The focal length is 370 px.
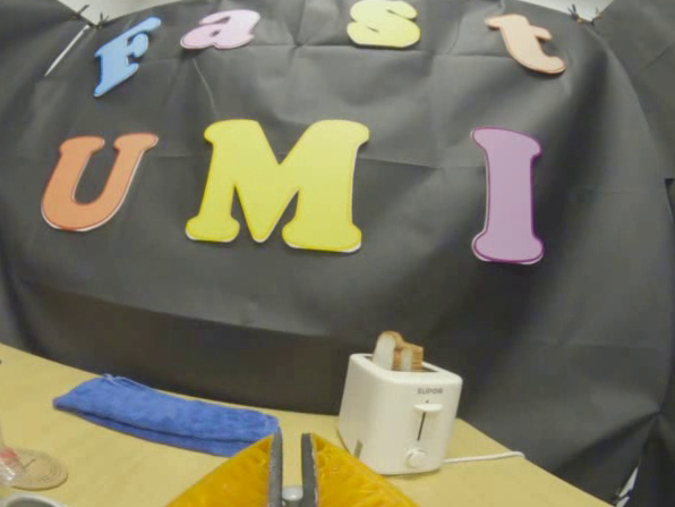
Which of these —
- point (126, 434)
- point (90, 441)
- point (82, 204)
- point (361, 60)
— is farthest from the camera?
point (361, 60)

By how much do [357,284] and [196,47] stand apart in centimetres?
86.7

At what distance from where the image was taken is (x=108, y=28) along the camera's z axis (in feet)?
2.91

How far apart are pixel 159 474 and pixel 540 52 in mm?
1225

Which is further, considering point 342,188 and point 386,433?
point 342,188

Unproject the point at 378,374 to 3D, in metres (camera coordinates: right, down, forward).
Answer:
(0.055, 0.172, 0.433)

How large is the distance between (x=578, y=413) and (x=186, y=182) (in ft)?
3.25

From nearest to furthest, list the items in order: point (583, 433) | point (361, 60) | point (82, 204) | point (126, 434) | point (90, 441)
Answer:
point (90, 441) < point (126, 434) < point (583, 433) < point (82, 204) < point (361, 60)

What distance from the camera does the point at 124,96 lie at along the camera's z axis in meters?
0.79

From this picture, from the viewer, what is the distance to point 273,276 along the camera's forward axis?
0.65m

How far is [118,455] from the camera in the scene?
1.074 ft

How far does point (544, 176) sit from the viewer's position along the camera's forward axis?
0.63 meters

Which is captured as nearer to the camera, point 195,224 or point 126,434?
point 126,434

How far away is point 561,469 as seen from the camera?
534 mm

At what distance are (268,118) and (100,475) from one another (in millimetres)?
784

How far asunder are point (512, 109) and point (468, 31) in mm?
325

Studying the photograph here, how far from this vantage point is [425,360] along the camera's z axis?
0.62 metres

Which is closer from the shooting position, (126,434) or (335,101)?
(126,434)

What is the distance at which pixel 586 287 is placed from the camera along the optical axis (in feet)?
1.94

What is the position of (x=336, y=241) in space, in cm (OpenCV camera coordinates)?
(-0.1, -2.6, 66.0)

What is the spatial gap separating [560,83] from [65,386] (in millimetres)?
1301

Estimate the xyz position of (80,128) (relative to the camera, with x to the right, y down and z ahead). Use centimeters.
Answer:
(-68.9, -40.7, 76.0)

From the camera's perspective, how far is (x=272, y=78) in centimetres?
76.7
